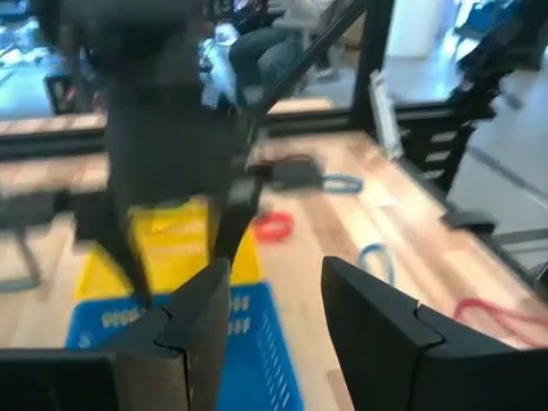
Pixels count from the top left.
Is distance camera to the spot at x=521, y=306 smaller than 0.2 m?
No

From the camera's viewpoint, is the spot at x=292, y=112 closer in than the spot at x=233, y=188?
No

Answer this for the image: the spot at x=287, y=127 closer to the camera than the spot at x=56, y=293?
No

